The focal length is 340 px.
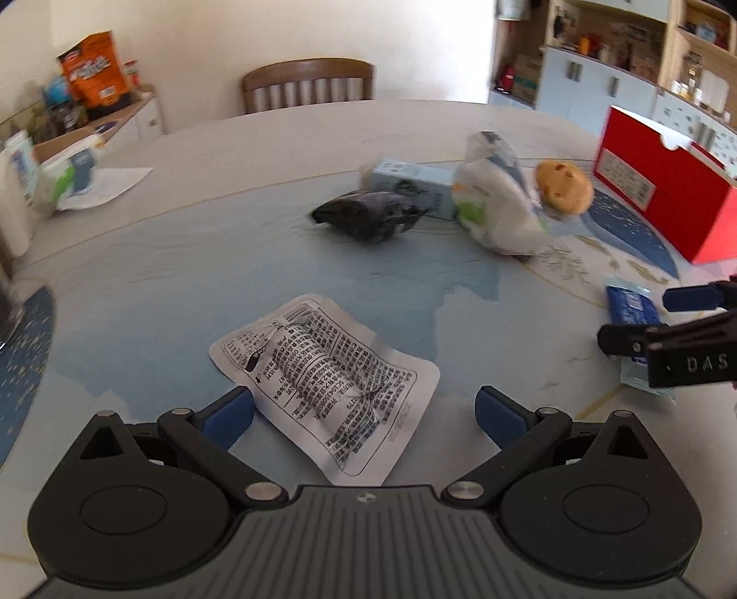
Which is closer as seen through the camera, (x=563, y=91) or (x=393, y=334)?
(x=393, y=334)

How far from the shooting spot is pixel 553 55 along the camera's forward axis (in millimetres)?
1770

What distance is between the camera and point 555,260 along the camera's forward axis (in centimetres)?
23.6

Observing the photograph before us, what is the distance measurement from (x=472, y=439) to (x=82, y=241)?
0.366 metres

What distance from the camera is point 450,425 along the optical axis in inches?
5.76

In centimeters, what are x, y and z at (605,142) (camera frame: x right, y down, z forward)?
(32.5, -22.3, 34.3)

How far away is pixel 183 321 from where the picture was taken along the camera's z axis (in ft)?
0.606

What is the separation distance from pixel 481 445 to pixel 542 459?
0.074 meters

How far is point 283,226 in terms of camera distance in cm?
25.3

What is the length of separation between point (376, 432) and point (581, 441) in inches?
3.39

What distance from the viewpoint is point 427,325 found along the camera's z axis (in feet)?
0.616

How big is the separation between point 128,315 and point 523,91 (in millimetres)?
3098

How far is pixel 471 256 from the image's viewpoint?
232 millimetres

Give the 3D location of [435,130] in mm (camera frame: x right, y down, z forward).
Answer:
(99, -250, 437)

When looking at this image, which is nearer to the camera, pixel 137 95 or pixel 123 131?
pixel 123 131

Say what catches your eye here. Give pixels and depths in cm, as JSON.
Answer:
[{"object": "pale blue carton", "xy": [410, 184], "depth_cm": 25.7}]

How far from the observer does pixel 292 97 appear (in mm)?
1018

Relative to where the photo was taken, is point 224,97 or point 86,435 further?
point 224,97
